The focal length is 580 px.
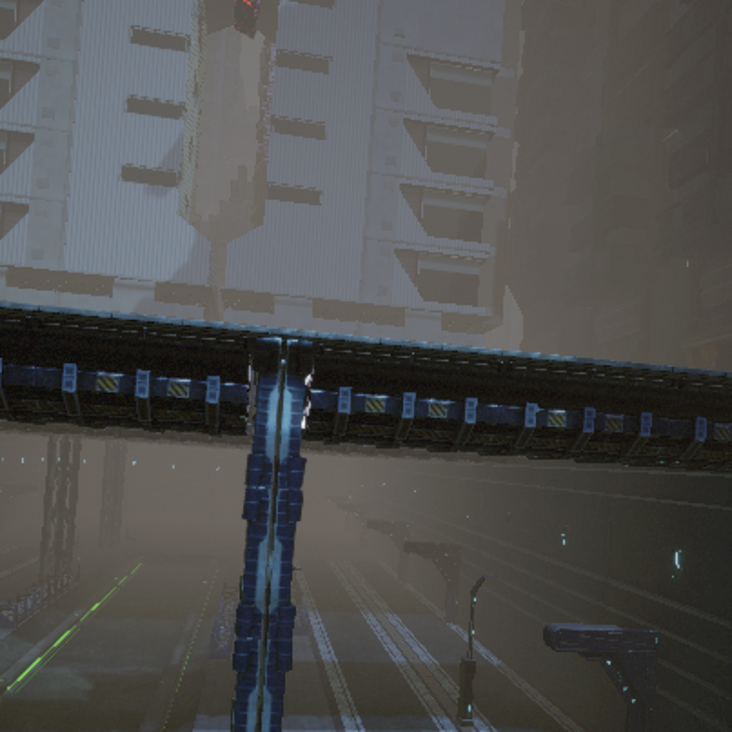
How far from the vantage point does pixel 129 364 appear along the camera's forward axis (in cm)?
1131

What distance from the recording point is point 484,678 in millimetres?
25514

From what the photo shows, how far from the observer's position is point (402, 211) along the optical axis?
5627 cm

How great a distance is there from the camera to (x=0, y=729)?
19182 millimetres

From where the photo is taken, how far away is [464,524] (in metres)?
36.0

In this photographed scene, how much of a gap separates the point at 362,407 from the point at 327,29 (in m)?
55.0

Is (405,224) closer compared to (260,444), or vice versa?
(260,444)

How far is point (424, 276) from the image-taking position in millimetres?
56341

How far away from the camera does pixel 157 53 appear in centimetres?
5426

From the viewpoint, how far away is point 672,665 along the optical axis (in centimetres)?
1728

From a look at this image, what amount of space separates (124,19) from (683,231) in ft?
159

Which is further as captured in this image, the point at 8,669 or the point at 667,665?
the point at 8,669

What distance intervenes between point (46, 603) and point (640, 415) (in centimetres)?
3381

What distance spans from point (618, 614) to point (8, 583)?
37.0 meters

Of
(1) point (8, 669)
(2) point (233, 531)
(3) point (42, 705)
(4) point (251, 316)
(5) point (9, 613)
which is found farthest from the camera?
(2) point (233, 531)

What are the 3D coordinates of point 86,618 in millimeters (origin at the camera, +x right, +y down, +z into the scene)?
(-16990, 15311, 32592)

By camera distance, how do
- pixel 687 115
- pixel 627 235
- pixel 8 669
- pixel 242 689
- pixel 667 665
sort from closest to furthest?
pixel 242 689 → pixel 667 665 → pixel 8 669 → pixel 687 115 → pixel 627 235

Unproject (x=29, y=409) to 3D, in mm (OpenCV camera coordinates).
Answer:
(-6674, 902, 11205)

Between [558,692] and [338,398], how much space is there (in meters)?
19.4

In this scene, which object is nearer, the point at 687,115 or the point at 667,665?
the point at 667,665

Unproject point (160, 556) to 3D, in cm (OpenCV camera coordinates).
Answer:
(-1908, 1776, 5098)

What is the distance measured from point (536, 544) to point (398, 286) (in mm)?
32672

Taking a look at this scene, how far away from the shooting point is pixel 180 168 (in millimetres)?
53388
